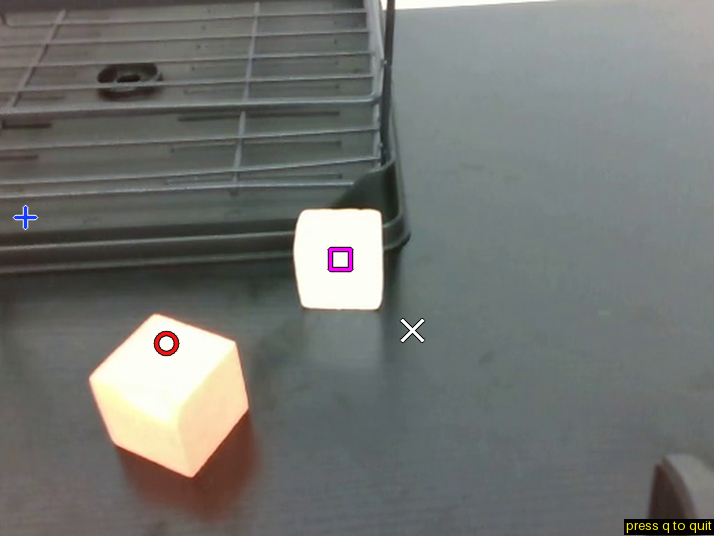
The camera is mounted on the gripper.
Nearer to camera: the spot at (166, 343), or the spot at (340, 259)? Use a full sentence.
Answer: Comparing the spot at (166, 343) and the spot at (340, 259), the smaller distance from the camera belongs to the spot at (166, 343).
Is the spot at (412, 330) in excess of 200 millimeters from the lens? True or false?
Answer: True.
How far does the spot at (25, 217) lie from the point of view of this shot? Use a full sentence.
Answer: The image puts the spot at (25, 217) at a depth of 409 millimeters.
